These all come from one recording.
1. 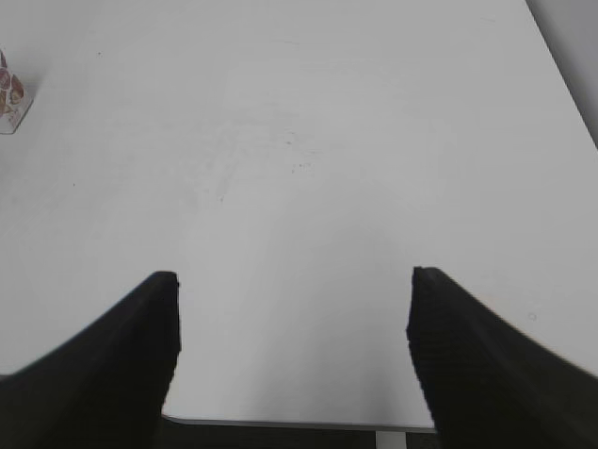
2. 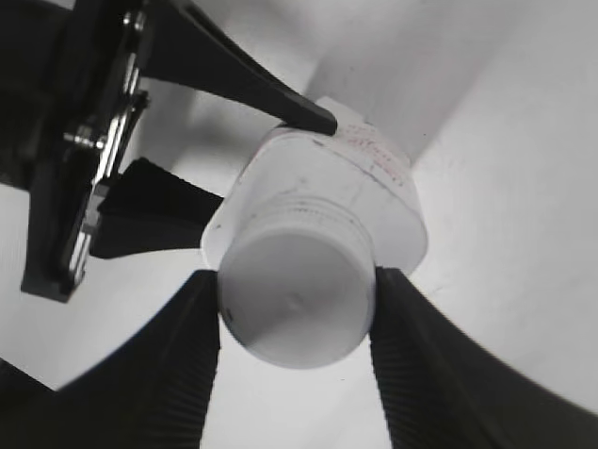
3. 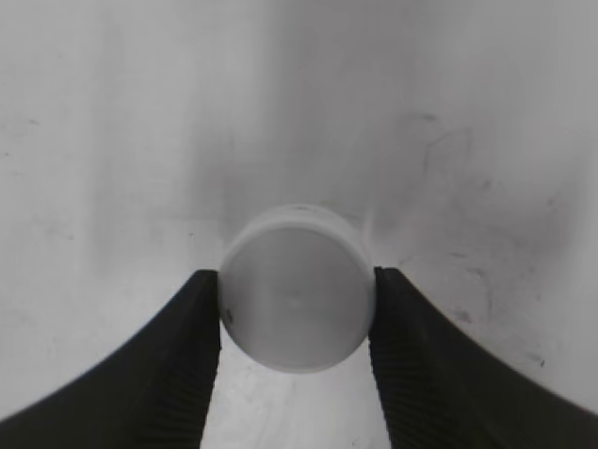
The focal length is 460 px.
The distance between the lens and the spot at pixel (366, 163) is 125mm.
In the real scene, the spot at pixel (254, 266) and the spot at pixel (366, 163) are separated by 41mm, point to point.
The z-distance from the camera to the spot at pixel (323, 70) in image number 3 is 119mm.
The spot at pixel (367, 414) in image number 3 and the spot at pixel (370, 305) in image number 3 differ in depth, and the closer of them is the spot at pixel (370, 305) in image number 3.
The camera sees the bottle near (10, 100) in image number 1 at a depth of 461mm.
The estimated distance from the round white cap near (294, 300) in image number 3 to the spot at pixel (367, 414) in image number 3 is 55mm.
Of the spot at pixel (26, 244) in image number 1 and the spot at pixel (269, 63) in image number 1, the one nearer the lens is the spot at pixel (26, 244) in image number 1.
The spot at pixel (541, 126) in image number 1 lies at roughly 503mm from the camera.
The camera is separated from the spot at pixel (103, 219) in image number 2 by 165mm.
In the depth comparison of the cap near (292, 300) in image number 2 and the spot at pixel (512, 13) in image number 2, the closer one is the cap near (292, 300) in image number 2.
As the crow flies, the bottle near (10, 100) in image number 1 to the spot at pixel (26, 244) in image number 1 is 159mm.
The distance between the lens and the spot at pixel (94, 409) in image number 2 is 65mm.
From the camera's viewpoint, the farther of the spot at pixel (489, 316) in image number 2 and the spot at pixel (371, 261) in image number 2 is the spot at pixel (489, 316) in image number 2.
